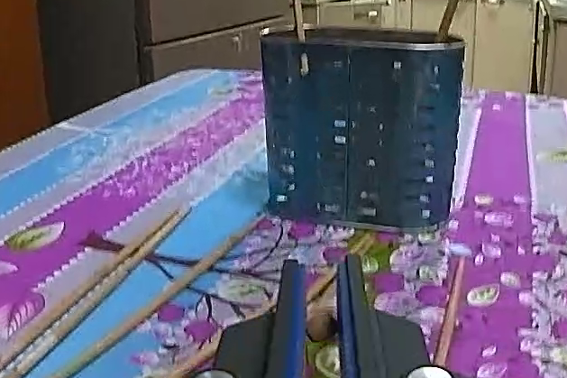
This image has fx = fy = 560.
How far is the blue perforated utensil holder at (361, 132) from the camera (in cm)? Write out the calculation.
Physical span ≈ 14.2 cm
Edge pixels: (266, 126), (457, 131)
Span in the image = √((457 - 266)² + (131 - 126)²) = 191 px
Distance = focal length × physical span / span in the image = 560 × 14.2 / 191 = 41.6 cm
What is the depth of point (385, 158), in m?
0.392
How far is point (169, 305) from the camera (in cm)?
32.4
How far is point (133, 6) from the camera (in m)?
1.041
